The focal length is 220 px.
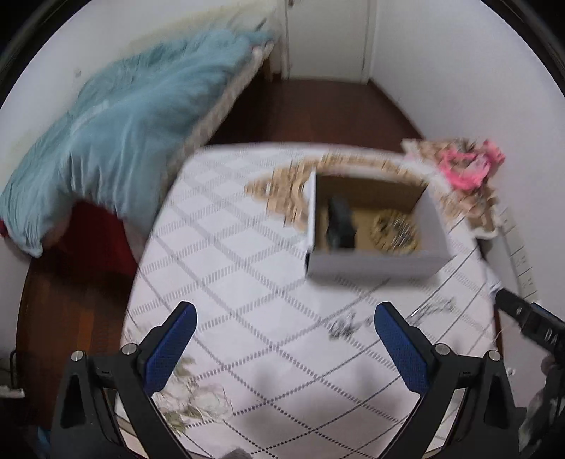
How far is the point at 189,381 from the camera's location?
20.1 centimetres

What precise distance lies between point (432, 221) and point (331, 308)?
0.598 feet

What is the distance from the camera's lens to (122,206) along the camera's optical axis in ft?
0.92

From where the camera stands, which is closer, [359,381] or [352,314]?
[359,381]

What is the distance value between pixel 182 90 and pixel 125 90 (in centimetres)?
56.9

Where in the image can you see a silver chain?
(348, 323)

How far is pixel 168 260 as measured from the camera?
28.6cm

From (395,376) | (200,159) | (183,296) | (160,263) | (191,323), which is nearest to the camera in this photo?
(191,323)

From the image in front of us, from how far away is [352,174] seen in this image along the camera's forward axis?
26.8 centimetres

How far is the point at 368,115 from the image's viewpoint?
1339 millimetres

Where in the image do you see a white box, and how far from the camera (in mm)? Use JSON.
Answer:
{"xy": [376, 263], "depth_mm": 221}

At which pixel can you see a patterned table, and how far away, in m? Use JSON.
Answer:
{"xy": [226, 254], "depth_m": 0.290}

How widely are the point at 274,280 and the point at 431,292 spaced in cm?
22.0

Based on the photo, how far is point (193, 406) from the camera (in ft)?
0.60

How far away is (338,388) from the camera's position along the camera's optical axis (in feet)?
0.64

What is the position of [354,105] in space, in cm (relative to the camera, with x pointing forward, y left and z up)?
(142.9, -56.1, 107.6)

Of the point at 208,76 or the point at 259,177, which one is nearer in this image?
the point at 259,177

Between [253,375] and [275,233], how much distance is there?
189 millimetres

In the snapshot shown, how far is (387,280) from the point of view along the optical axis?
0.26 meters

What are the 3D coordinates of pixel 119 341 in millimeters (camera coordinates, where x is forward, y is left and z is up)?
(598, 645, -399)
